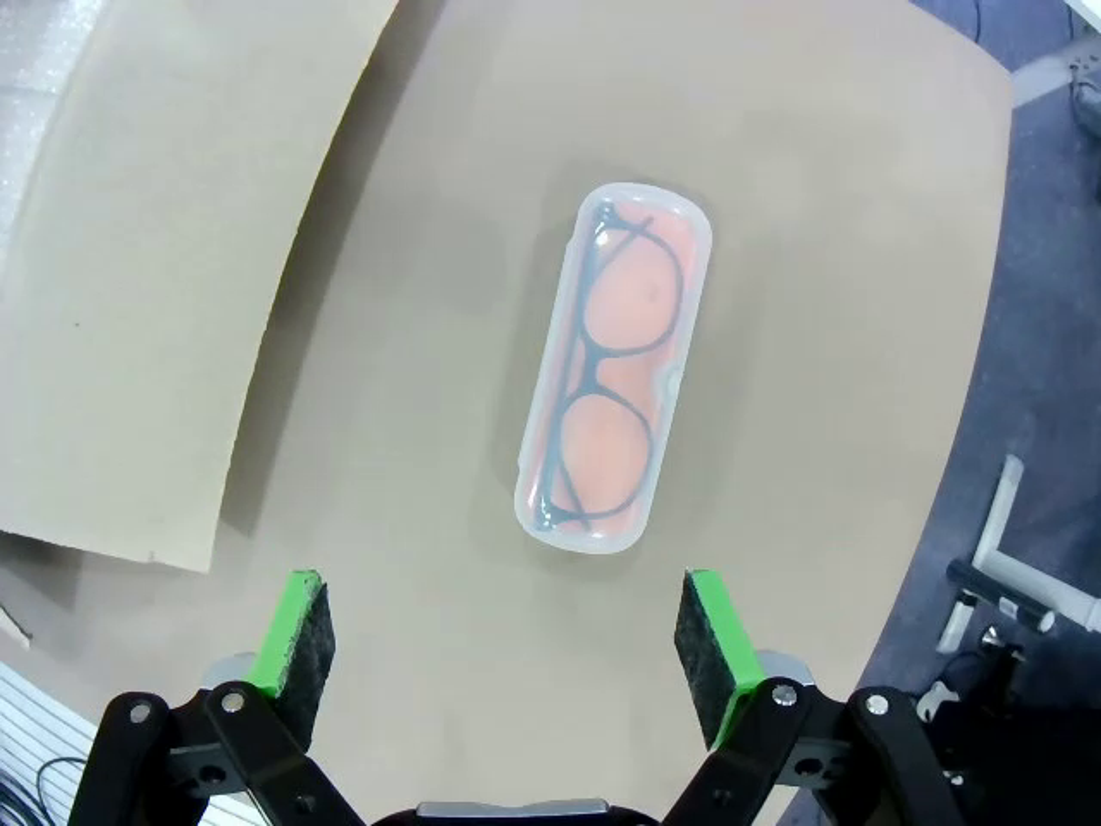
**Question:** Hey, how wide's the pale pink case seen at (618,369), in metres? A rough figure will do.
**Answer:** about 0.06 metres

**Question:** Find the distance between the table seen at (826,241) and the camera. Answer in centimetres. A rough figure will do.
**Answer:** about 28 centimetres

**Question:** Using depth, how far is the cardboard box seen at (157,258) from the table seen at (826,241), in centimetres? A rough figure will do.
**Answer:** about 31 centimetres

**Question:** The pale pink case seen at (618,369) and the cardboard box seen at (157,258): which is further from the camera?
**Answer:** the pale pink case

